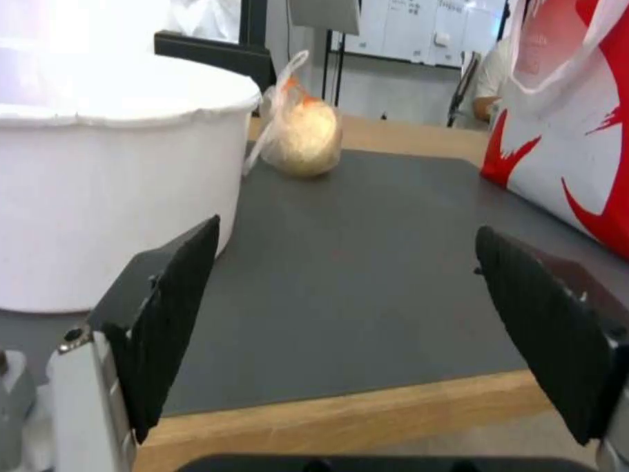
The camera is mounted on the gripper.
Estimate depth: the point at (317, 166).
approx. 40.9 cm
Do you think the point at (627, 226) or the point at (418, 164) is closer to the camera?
the point at (627, 226)
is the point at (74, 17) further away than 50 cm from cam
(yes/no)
yes
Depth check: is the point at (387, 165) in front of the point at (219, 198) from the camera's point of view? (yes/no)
no
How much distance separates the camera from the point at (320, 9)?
approx. 181.2 cm
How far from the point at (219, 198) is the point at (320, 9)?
approx. 182.2 cm
